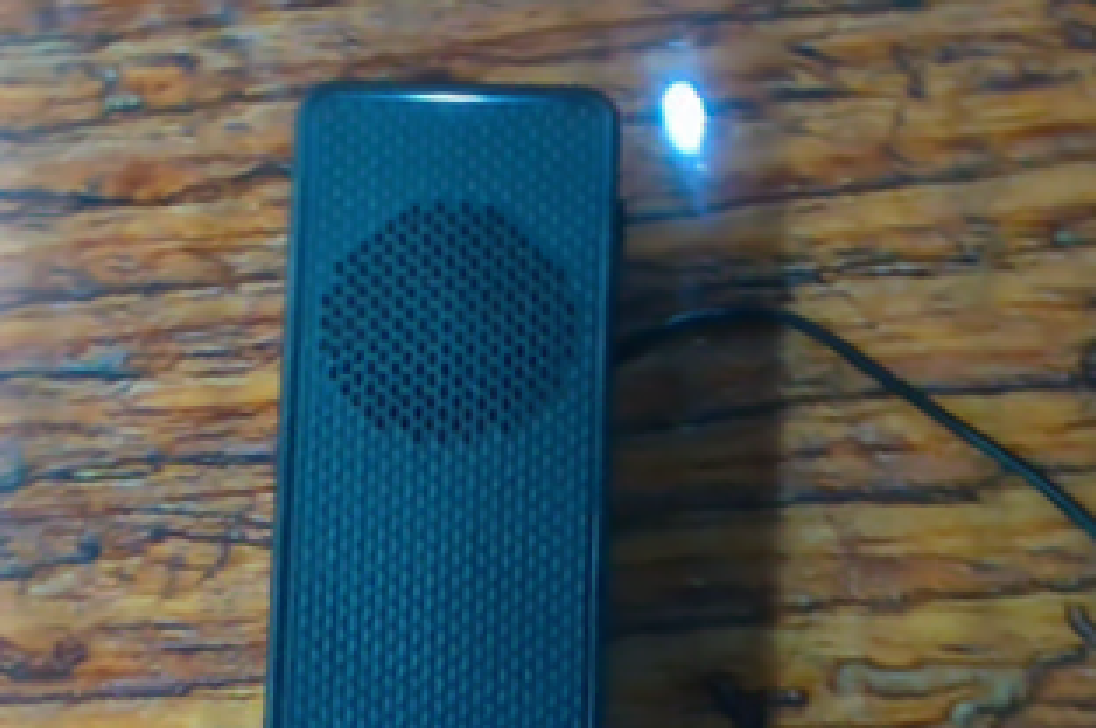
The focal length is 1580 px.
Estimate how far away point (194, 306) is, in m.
0.34
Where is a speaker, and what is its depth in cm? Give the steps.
Pixel: (439, 568)
Opposite edges: (279, 506), (605, 516)
Apparent span = √((605 − 279)² + (516 − 506)²) = 326 px
True span ≈ 5.6 cm
Distance from the camera = focal length × true span / apparent span = 1580 × 5.6 / 326 = 27.1 cm
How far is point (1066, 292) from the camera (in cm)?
32.5
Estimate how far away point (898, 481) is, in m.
0.32
